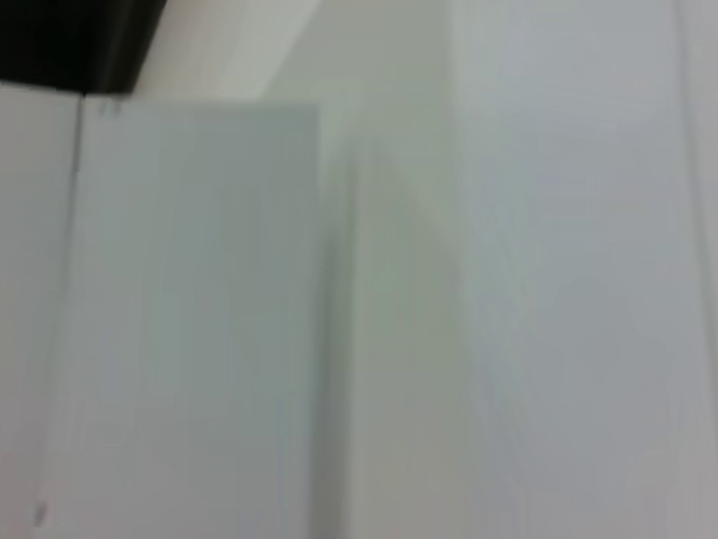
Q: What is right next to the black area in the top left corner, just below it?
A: Pale grey, flat panels
Q: Who's farther from the camera here, pixel (x=708, y=410) or the white wall located at (x=553, y=273)? Tell me briefly.
A: The white wall located at (x=553, y=273) is deeper.
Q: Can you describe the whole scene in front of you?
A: I see a blurry close view of plain, pale grey and white upright surfaces that look like flat panels or cabinet doors, with a cream-coloured surface between them. A very dark area fills the top left corner. I can't make out any small loose objects.
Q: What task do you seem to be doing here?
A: Unclear; no task is evident
